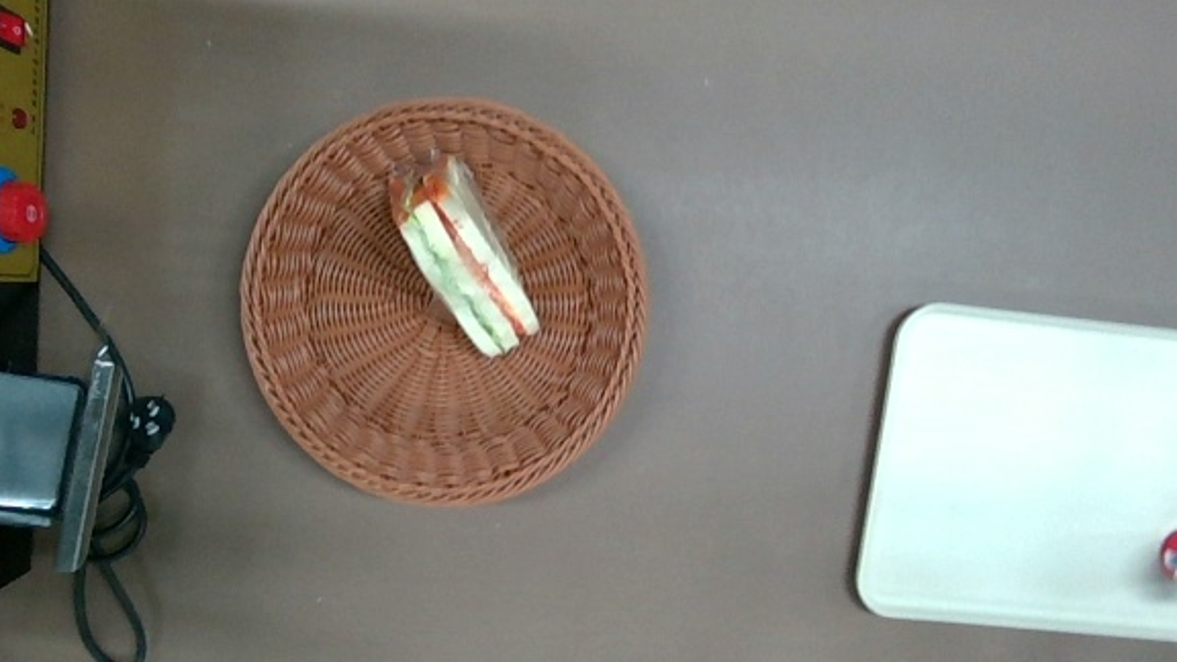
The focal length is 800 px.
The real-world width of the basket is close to 29.6cm.
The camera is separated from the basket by 61.3cm.
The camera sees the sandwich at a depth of 52.4cm.
